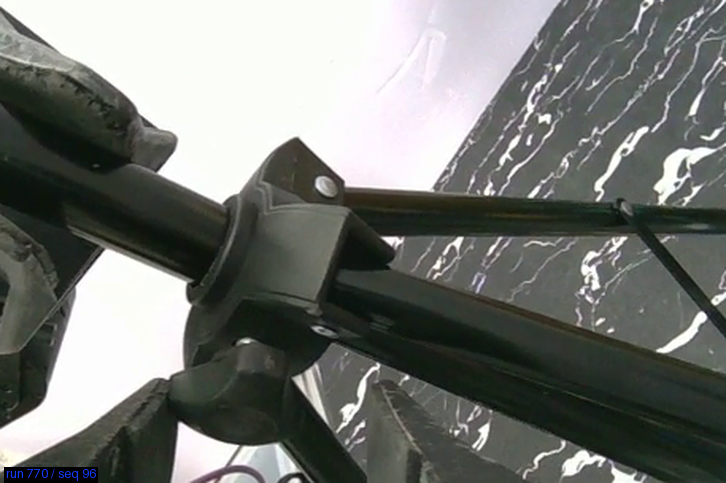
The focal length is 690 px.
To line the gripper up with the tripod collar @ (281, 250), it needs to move 0.004m right.
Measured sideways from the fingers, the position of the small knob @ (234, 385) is 0.005m left.
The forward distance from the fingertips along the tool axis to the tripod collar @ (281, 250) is 0.007m.
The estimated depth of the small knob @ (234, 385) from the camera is 0.122m.
